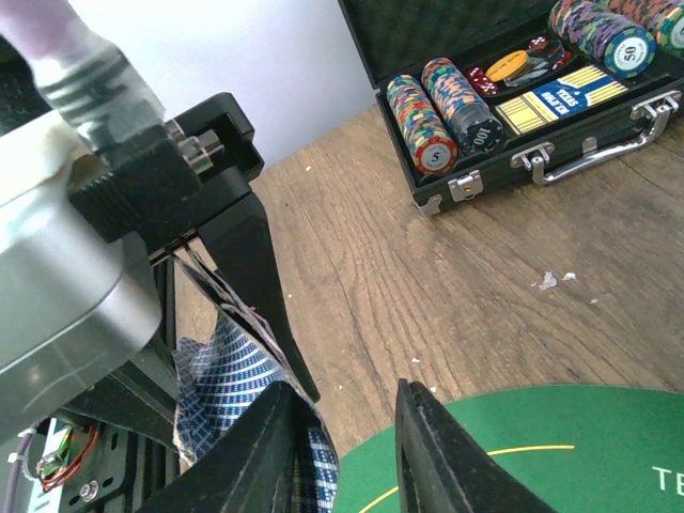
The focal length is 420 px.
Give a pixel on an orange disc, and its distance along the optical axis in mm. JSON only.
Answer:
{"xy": [508, 64], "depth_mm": 446}

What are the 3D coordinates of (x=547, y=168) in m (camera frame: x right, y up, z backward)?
(0.176, 0.074, -0.350)

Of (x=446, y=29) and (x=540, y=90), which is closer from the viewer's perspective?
(x=540, y=90)

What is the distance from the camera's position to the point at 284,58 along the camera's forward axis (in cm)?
54.7

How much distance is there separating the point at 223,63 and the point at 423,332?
42.9cm

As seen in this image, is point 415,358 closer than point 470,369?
No

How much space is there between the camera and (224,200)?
4.52 inches

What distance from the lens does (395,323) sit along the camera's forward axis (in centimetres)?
33.9

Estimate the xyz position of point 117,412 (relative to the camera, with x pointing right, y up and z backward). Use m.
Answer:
(-0.063, -0.044, -0.116)

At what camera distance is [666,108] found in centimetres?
31.1

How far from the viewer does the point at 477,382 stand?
11.19 inches

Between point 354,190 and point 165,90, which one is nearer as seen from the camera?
point 354,190

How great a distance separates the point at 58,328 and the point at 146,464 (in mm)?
364

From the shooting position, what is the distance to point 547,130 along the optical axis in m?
0.33

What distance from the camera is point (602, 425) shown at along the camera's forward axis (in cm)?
23.8

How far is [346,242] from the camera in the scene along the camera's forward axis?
41.9cm

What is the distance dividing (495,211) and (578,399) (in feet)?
0.56

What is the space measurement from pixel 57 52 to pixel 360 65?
0.58m
